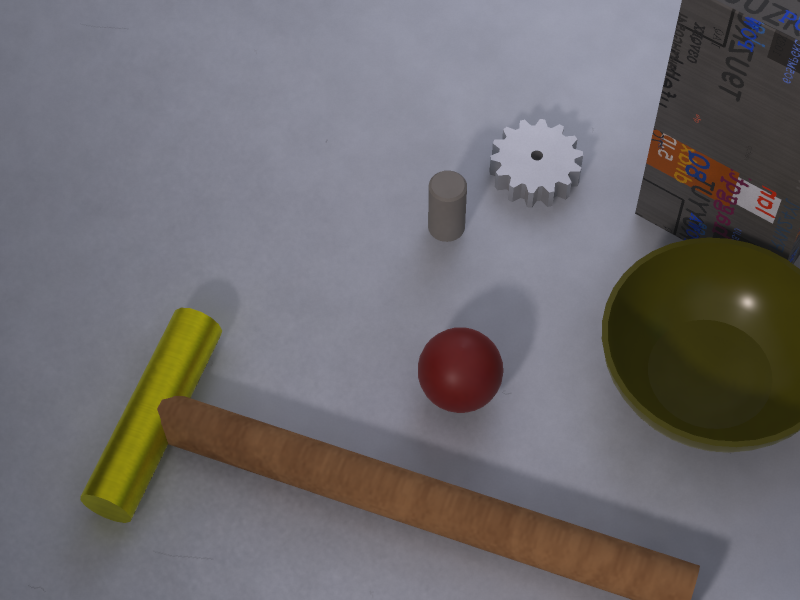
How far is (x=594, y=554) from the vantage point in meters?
0.712

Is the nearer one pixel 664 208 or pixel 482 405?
pixel 482 405

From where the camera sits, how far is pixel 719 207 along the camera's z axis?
789 mm

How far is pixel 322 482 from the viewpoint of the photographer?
737 millimetres

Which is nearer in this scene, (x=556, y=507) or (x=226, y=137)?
(x=556, y=507)

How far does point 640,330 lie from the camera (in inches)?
31.08

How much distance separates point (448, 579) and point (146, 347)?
201 millimetres

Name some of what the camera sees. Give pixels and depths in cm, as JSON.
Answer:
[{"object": "hammer", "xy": [349, 478], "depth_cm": 73.3}, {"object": "cylinder", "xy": [447, 205], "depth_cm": 80.1}]

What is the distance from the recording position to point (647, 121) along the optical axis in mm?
873

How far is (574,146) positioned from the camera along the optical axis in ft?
2.797

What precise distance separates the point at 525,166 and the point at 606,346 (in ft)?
0.442

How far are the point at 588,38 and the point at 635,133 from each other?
0.241ft

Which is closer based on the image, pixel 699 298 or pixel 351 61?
pixel 699 298

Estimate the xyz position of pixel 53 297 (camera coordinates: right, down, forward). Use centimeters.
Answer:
(-18.4, -0.1, 81.5)

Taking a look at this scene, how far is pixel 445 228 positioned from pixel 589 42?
166 millimetres

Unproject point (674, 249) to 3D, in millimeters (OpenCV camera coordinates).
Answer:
(140, -26, 781)

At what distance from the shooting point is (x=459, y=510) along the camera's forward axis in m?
0.724

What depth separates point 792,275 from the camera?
77.5 centimetres
